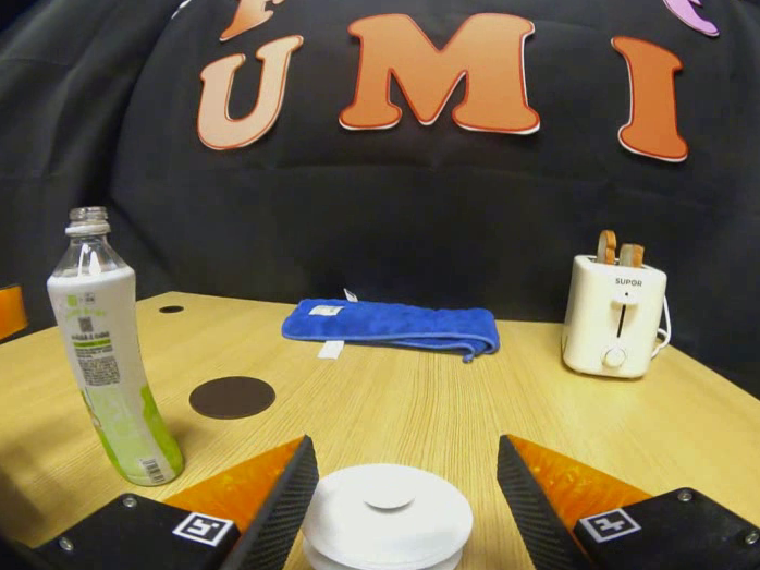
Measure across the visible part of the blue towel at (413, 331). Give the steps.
Actual size ≈ 36.0 cm
Endpoints: (283, 323), (496, 337)
Size in the image = √((496 − 283)² + (337 − 323)²) = 213 px
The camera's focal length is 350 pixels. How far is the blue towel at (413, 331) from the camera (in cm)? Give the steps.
Depth = focal length × actual size / size in the image = 350 × 36.0 / 213 = 59.2 cm
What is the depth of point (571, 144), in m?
0.548
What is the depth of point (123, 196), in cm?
64.6
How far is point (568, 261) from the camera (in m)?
0.624
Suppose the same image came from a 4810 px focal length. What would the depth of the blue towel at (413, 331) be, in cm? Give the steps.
Depth = focal length × actual size / size in the image = 4810 × 36.0 / 213 = 813.0 cm
